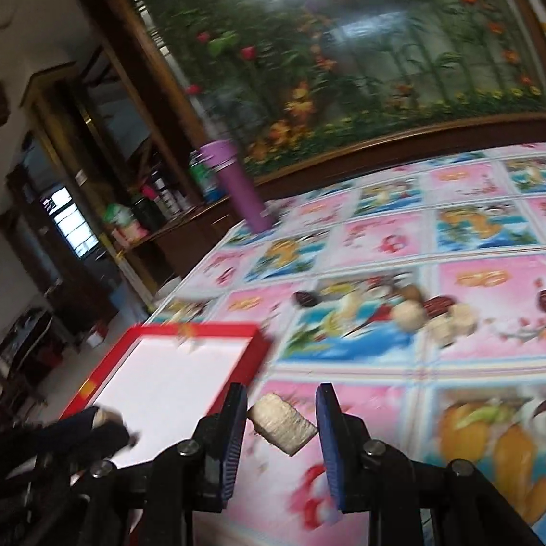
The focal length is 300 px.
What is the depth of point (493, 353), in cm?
17.3
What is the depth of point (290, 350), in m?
0.282
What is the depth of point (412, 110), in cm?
96.0
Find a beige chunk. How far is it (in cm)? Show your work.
Pixel: (280, 425)
Edge pixels: (266, 440), (294, 408)
Span in pixels = √((294 − 266)² + (440 − 408)²) = 43 px
True span ≈ 1.7 cm
Depth = focal length × true span ÷ span in pixels = 300 × 1.7 ÷ 43 = 11.9 cm
